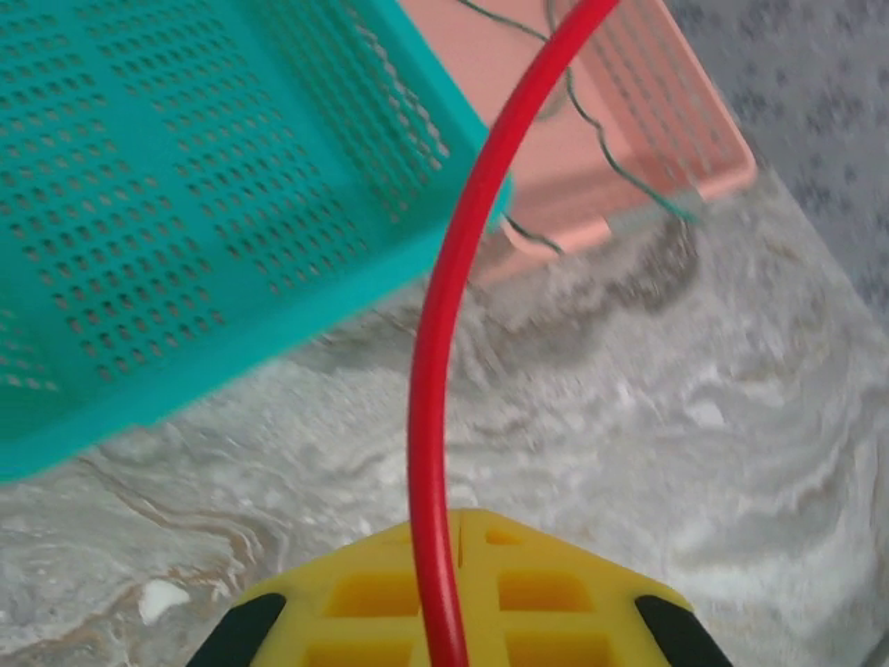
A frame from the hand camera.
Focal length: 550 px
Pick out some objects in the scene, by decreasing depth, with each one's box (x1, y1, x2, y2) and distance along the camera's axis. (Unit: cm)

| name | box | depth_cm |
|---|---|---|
| pink plastic basket | [401, 0, 757, 282] | 41.4 |
| teal plastic basket | [0, 0, 486, 481] | 32.7 |

